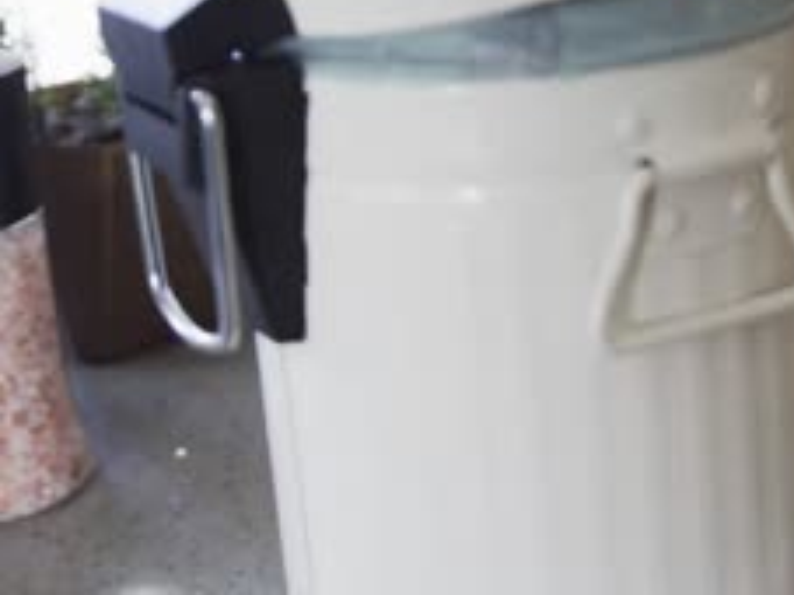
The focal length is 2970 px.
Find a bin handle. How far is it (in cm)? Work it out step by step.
Position in the image: (215, 232)
Endpoints: (190, 89), (204, 351)
Span in pixels = sqrt((204 - 190)**2 + (351 - 89)**2) = 262 px
True span ~ 8.4 cm
Depth = focal length * true span / span in pixels = 2970 * 8.4 / 262 = 95.2 cm
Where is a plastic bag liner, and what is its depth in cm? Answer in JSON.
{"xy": [606, 15], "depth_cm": 92.4}
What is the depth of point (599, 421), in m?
0.96
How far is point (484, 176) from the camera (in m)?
0.93
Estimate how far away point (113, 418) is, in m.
1.29
